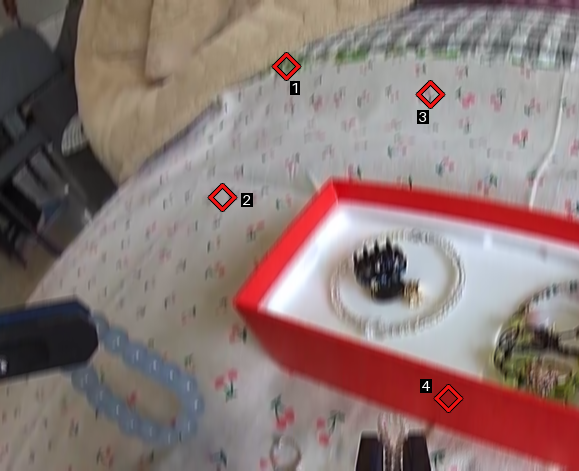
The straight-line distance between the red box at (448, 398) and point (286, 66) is 18 inches.
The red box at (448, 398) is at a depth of 5 inches.
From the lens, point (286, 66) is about 20 inches away.
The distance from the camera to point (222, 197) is 15 inches.
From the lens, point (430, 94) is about 14 inches away.
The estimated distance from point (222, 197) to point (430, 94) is 8 inches.
